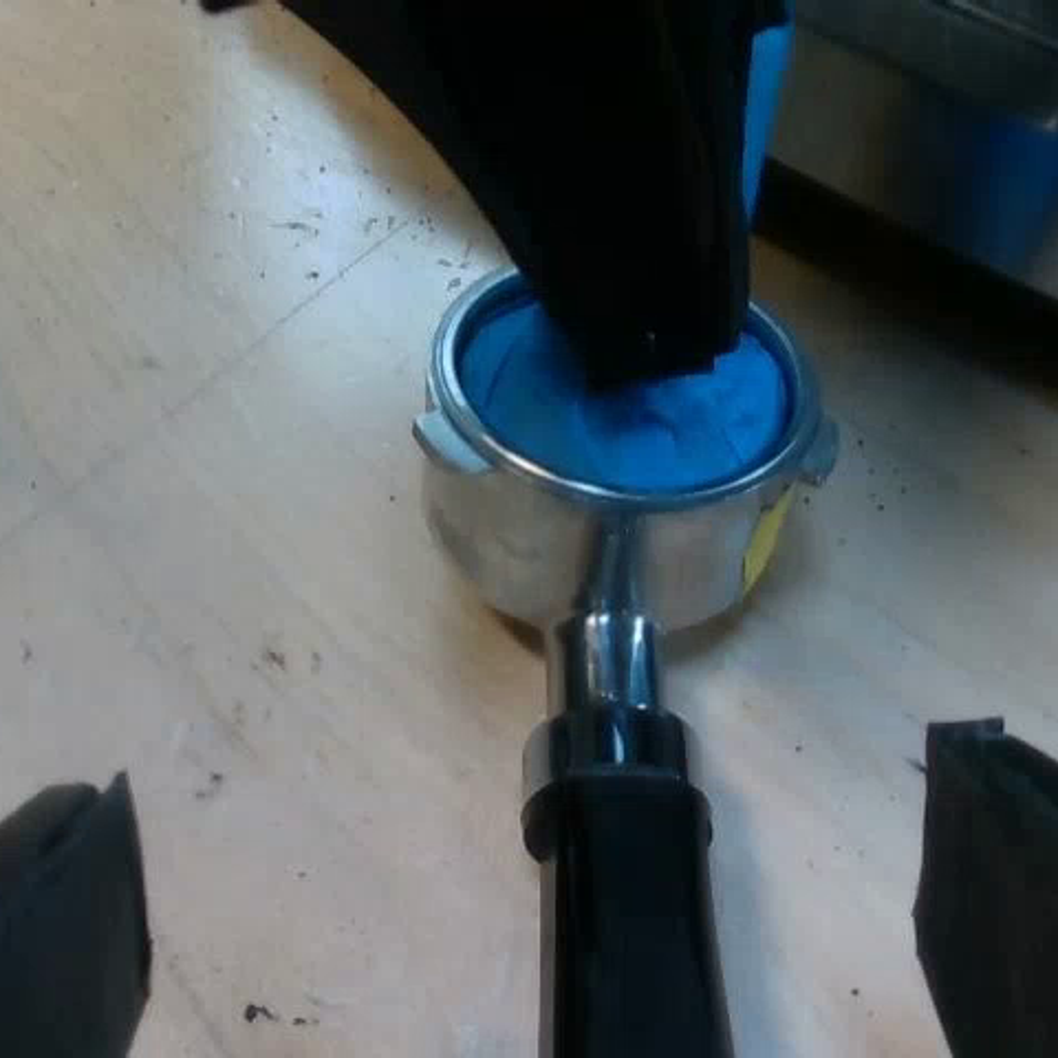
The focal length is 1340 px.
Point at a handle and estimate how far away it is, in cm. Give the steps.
Pixel: (618, 838)
Edges: (543, 925), (710, 911)
Apparent size = √((710 - 543)² + (925 - 911)²) = 168 px
Physical size ≈ 2.2 cm
Depth = focal length × physical size / apparent size = 1340 × 2.2 / 168 = 17.5 cm
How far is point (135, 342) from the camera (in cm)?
26.8
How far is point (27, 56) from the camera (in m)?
0.324
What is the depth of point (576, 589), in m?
0.202
